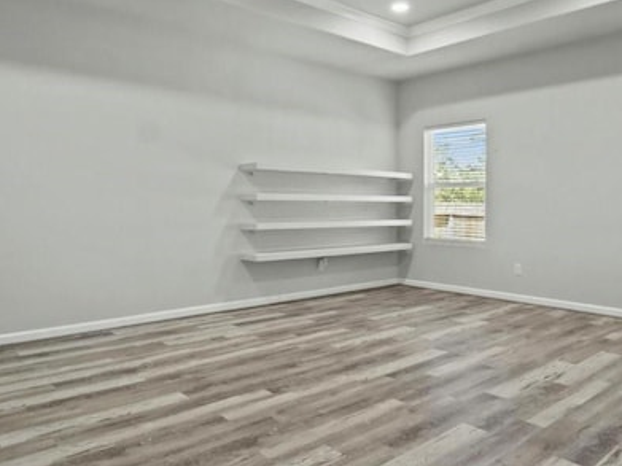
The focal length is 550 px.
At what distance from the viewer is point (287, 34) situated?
5.00 m

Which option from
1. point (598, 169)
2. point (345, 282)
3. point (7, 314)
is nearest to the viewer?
point (7, 314)

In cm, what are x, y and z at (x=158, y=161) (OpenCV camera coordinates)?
(-133, -63, 483)

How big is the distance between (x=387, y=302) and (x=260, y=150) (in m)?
2.04

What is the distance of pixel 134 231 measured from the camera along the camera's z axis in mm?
4687

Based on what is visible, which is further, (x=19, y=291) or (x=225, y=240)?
(x=225, y=240)

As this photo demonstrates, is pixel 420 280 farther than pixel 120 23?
Yes

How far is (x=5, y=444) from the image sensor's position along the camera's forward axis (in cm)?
241

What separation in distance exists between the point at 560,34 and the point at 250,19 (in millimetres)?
2800

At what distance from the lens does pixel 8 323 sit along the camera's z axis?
4088mm

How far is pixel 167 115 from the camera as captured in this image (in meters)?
4.88

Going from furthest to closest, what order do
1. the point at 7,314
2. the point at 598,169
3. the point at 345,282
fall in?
1. the point at 345,282
2. the point at 598,169
3. the point at 7,314

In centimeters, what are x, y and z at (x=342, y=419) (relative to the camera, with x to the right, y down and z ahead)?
(15, 89, 263)

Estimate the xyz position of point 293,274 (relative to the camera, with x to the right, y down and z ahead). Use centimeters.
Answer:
(-18, 44, 591)

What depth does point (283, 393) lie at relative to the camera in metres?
3.00

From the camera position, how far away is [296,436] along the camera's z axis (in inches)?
96.2

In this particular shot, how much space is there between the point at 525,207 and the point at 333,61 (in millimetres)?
2565

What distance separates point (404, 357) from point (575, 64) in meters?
3.44

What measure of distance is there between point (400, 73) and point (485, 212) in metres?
1.94

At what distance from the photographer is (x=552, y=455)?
223cm

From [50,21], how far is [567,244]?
4.92 m

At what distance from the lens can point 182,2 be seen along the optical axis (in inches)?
167

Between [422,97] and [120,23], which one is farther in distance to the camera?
[422,97]
